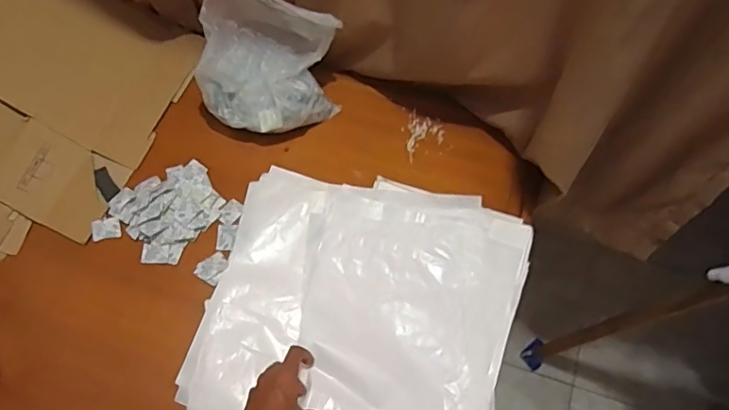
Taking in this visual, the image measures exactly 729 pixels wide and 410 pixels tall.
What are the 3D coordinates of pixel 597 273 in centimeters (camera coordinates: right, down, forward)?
(68.3, 21.1, 170.8)

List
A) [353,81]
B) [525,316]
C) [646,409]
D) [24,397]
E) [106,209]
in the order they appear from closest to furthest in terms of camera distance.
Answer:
[24,397] < [106,209] < [353,81] < [646,409] < [525,316]

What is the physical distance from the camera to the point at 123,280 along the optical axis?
71.7 centimetres

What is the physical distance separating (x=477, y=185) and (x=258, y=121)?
0.339 m

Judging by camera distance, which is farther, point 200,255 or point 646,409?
point 646,409

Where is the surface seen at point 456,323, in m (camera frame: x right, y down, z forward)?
(0.118, 0.158, 0.720)

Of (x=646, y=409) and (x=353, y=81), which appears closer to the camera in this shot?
(x=353, y=81)

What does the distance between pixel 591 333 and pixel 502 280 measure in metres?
0.613

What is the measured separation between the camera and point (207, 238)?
74.6cm

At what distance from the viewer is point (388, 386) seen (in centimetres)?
67.2

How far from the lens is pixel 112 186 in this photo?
0.770 meters

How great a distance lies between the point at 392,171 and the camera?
2.740ft

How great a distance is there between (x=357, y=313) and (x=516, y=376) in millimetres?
890

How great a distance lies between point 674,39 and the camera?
61.0 cm

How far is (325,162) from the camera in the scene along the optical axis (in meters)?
0.831

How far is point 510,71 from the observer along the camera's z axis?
72.6 cm

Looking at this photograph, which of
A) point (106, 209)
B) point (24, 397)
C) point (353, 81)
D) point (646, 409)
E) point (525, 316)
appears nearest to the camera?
point (24, 397)

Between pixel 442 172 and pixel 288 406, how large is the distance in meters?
0.428

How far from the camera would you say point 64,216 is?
0.740 m

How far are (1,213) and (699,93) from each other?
2.972 feet

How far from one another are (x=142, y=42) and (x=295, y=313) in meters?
0.514

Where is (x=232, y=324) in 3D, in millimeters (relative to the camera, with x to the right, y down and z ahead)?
(-179, 161, 692)
